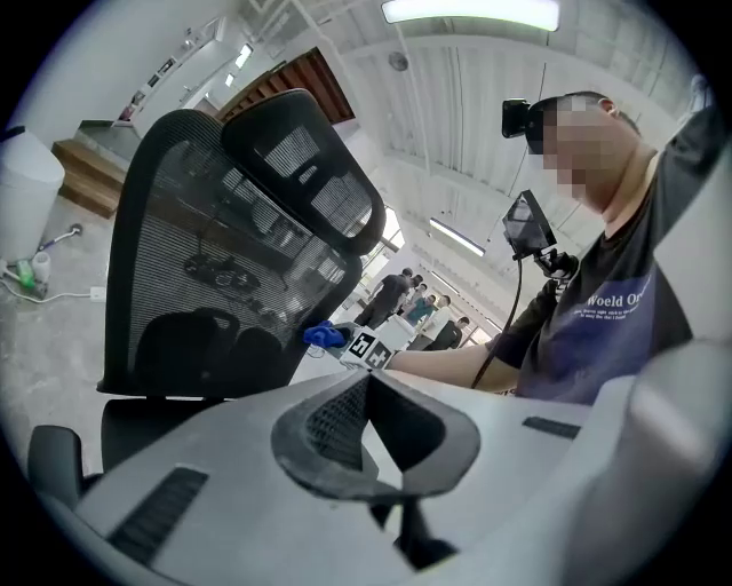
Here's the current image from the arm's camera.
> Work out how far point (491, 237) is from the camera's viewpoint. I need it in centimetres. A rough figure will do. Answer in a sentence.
Its depth is about 258 centimetres.
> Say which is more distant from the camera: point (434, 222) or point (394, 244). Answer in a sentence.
It would be point (394, 244).
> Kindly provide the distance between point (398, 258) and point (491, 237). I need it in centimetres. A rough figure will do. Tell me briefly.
Estimated: 266 centimetres.
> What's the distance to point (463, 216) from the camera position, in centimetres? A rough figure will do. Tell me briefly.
273 centimetres, roughly.
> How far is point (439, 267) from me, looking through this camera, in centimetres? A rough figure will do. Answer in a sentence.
It's roughly 515 centimetres from the lens.
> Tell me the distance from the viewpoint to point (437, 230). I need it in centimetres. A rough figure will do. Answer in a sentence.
I'd say 364 centimetres.
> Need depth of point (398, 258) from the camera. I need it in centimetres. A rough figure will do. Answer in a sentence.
The depth is 493 centimetres.
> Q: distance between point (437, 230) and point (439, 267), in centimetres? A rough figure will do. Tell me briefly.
Around 177 centimetres.
